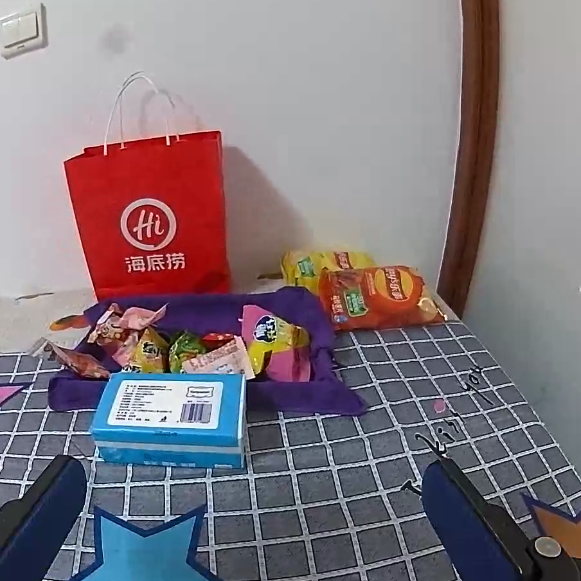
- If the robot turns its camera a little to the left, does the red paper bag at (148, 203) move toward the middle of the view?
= yes
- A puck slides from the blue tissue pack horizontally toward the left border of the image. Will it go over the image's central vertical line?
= no
